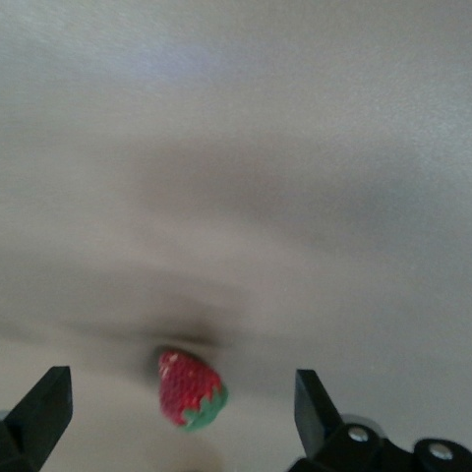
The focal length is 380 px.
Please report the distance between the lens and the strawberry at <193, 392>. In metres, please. 0.167
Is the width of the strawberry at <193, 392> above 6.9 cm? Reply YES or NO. NO.
